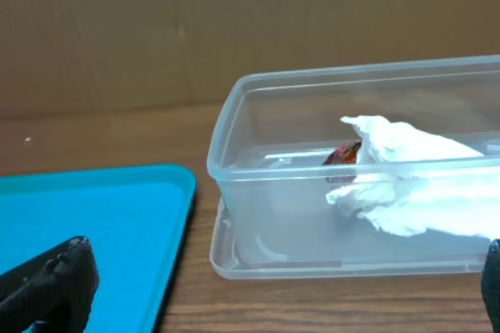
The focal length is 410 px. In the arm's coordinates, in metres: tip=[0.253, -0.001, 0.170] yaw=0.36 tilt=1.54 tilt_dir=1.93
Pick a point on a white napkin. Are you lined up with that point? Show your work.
White napkin: pixel (488, 201)
Where the gripper would land if lowered straight down: below the picture
Gap right in the picture ≈ 0.152 m
Gap up in the picture ≈ 0.196 m
Picture right, in the arm's axes = (cos(yaw), sin(yaw)) = (cos(0.36), sin(0.36)) = (0.936, 0.352)
Picture up, in the arm's axes = (-sin(yaw), cos(yaw)) = (-0.352, 0.936)
Move = gap right × picture right + gap up × picture up = 0.152 × (0.936, 0.352) + 0.196 × (-0.352, 0.936) = (0.073, 0.237) m
New position = tip + move = (0.253, -0.001) + (0.073, 0.237) = (0.326, 0.236) m
Distance to move = √(0.073² + 0.237²) = 0.248 m
Lined up (within 0.02 m)? 0.248 ≥ 0.02, so no
